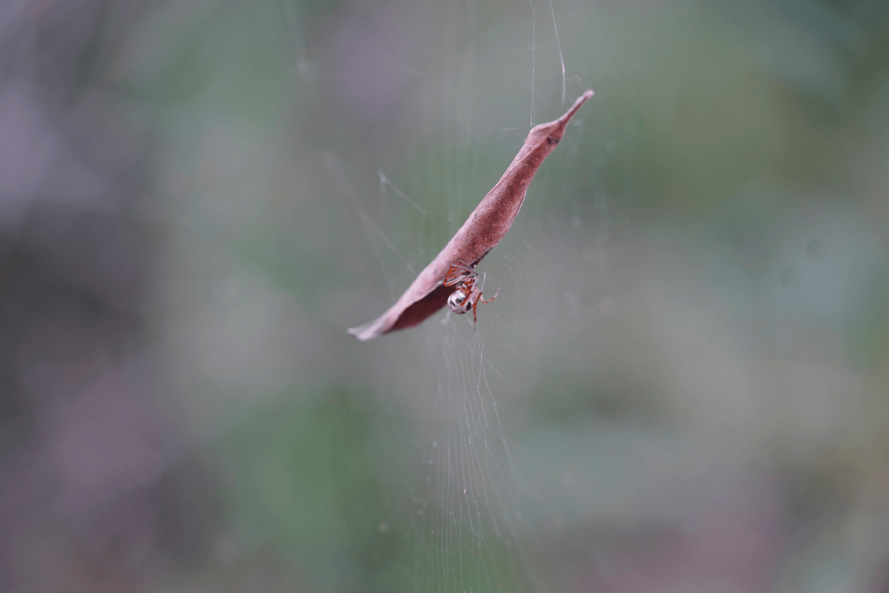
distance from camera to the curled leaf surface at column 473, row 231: 9.7 cm
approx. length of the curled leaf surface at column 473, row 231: 6.2 cm
